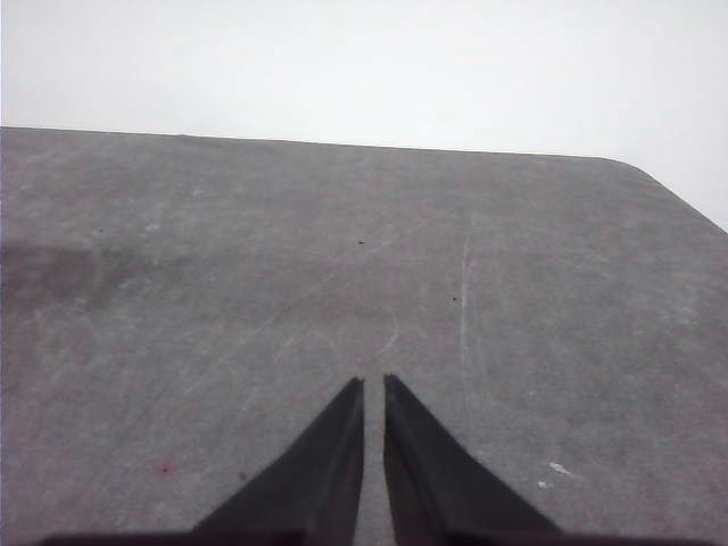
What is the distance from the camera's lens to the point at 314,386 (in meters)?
0.301

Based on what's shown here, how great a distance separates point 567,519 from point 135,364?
247 mm

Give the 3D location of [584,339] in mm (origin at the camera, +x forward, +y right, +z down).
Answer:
(356, 145, 47)

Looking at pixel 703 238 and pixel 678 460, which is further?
pixel 703 238

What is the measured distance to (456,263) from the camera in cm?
43.8

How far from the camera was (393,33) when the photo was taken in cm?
63.8

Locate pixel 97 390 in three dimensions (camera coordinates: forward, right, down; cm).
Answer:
(28.7, -15.3, 6.6)

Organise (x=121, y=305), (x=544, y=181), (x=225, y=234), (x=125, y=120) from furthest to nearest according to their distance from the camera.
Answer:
(x=125, y=120) → (x=544, y=181) → (x=225, y=234) → (x=121, y=305)

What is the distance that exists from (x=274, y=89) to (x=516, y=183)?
33.3 cm

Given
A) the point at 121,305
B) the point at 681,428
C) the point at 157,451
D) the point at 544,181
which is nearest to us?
the point at 157,451

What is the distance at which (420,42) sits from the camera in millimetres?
643

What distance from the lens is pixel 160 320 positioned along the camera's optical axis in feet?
1.132

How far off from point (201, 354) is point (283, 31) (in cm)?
47.2

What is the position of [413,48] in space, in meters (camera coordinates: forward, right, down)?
(0.646, 0.050, -0.280)

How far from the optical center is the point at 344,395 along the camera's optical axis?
0.114m

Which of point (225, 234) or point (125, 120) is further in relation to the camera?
point (125, 120)

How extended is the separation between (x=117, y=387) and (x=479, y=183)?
451mm

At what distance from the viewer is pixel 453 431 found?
27.8cm

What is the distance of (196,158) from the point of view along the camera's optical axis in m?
0.621

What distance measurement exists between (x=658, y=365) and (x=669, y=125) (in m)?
0.483

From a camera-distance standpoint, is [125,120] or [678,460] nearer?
[678,460]

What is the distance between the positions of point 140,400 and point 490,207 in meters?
0.392

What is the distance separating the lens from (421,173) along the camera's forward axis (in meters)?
0.626
